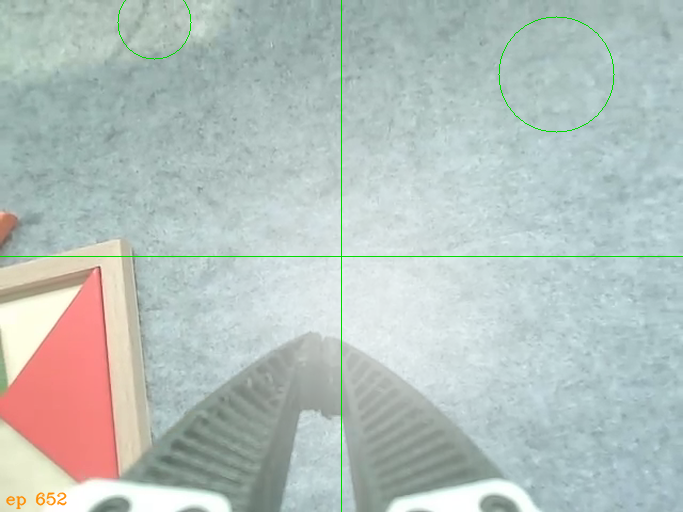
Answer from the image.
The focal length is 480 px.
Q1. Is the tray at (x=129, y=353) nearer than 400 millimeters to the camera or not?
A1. yes

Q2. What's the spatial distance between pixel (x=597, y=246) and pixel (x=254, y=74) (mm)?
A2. 168 millimeters

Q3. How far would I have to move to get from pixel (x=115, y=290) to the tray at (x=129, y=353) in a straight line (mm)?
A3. 27 millimeters

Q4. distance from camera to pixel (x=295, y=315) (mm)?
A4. 194 millimeters

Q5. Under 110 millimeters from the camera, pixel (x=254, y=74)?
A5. no

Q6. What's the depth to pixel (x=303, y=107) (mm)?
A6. 219 millimeters

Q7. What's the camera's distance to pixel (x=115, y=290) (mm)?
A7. 198 millimeters

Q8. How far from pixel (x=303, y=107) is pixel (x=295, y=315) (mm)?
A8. 95 millimeters

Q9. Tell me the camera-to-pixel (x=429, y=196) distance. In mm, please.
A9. 202 millimeters

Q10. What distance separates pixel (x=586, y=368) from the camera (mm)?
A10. 177 millimeters

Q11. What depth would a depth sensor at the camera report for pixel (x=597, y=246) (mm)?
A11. 189 millimeters

